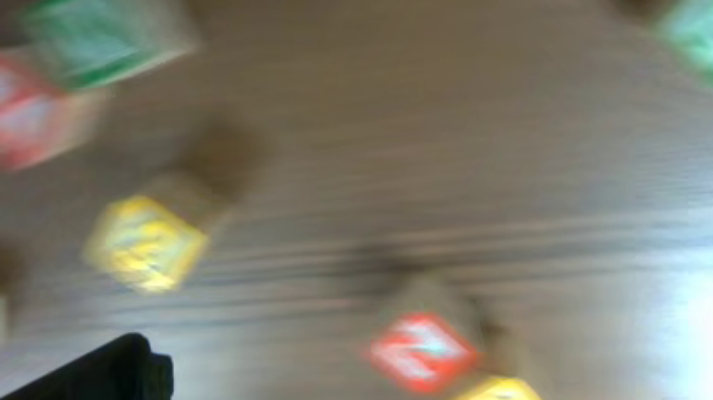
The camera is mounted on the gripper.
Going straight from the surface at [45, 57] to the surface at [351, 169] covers 0.112 m.
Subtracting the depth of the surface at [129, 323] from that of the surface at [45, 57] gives -0.074 m.
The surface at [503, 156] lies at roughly 0.203 m from the camera.
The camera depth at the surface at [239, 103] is 0.215 m.
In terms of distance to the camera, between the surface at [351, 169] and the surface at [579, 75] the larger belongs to the surface at [351, 169].
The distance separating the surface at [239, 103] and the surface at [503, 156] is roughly 0.105 m.
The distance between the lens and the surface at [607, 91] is 0.187 m.
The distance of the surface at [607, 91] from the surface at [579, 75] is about 0.012 m.
